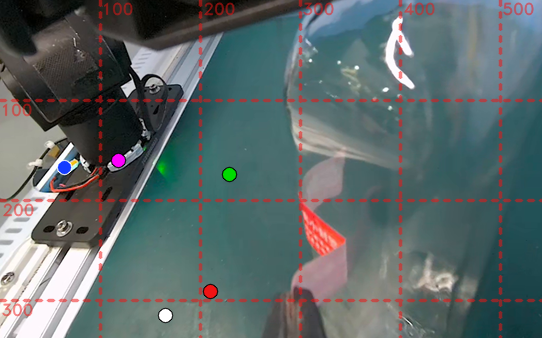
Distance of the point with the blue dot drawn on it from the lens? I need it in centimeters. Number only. 40.9
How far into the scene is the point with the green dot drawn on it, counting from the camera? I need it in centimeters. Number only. 34.5
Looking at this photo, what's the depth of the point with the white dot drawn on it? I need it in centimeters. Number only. 27.2
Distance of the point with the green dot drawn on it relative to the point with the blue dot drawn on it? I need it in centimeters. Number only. 19.9
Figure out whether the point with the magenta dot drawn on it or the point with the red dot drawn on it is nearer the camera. point with the red dot drawn on it
